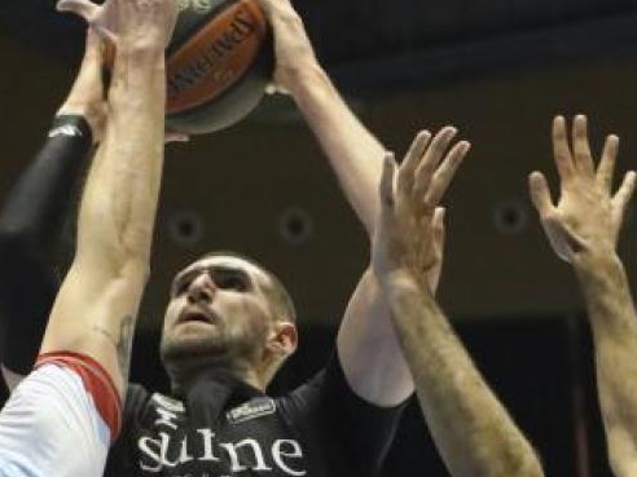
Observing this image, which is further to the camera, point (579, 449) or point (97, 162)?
point (579, 449)

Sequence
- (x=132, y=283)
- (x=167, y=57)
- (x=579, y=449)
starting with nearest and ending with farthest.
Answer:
1. (x=132, y=283)
2. (x=167, y=57)
3. (x=579, y=449)

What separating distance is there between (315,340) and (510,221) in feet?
6.18

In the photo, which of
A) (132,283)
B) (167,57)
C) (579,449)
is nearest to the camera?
(132,283)

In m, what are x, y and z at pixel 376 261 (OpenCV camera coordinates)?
(0.09, 0.04, 3.81)

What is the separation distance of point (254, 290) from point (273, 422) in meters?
0.33

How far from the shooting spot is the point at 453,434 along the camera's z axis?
361 centimetres

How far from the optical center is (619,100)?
19.4m

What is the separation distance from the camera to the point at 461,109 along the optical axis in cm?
1957

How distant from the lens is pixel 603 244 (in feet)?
15.0

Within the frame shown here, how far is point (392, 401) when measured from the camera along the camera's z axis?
448 cm

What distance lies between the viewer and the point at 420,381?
3.63 m

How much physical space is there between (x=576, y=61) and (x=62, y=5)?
1460 centimetres

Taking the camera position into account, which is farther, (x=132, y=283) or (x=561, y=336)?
(x=561, y=336)

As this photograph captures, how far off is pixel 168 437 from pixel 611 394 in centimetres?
84

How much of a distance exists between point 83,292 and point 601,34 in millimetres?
15105

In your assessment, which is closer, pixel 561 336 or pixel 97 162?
pixel 97 162

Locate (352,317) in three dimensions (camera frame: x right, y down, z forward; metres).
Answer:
(0.06, 0.14, 4.46)

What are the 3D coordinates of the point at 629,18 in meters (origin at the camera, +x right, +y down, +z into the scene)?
(2.25, -1.59, 18.30)

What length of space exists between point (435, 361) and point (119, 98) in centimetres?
64

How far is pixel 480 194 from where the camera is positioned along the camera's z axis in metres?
19.5

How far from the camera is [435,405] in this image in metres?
3.61

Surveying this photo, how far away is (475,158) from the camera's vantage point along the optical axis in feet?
64.0
